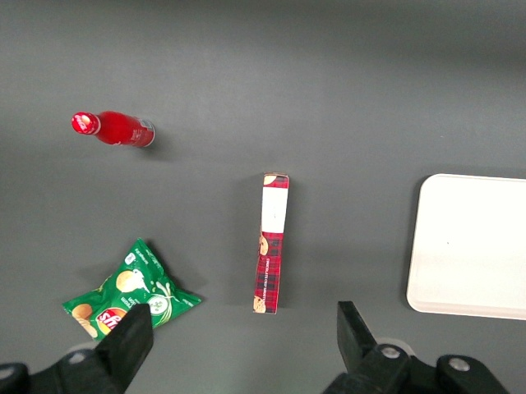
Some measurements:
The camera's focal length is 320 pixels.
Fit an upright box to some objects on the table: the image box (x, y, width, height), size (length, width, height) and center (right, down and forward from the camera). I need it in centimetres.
red bottle: [72, 112, 83, 35], [4.5, 4.0, 19.0], [-21.4, -10.2, 49.2] cm

